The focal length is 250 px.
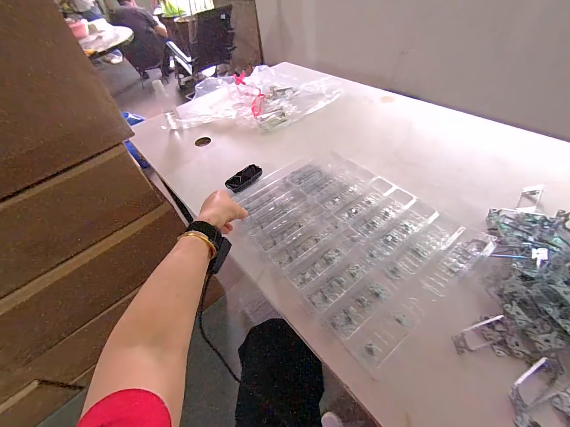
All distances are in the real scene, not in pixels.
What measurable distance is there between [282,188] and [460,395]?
50.6cm

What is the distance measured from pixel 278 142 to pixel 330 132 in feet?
0.606

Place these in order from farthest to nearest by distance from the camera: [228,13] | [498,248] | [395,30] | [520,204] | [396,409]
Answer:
[228,13] → [395,30] → [520,204] → [498,248] → [396,409]

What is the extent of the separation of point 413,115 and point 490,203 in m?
0.453

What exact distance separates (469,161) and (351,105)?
450 mm

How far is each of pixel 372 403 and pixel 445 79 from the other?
6.351 feet

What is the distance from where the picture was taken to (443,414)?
34.8 centimetres

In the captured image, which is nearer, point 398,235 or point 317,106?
point 398,235

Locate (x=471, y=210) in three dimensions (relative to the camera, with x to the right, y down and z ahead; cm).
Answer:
(42.6, -0.8, 56.8)

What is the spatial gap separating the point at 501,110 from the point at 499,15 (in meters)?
0.508

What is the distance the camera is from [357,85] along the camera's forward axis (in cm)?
104.0

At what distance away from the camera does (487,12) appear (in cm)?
130.9

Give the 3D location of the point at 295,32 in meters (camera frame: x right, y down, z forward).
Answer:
(0.087, -1.556, 2.125)

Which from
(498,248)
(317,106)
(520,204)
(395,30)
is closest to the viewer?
(498,248)

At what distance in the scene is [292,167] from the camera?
681 millimetres

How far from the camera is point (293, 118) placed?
3.017 feet

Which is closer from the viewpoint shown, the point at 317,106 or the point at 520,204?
the point at 520,204

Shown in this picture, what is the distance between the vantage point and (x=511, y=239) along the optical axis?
0.479 metres

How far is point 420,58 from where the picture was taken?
5.475ft

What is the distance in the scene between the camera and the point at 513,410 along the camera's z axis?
0.340m

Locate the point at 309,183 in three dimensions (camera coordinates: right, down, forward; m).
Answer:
(0.063, -0.078, 0.633)

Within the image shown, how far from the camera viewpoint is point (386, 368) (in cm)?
37.9

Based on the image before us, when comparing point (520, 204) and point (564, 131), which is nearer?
point (520, 204)
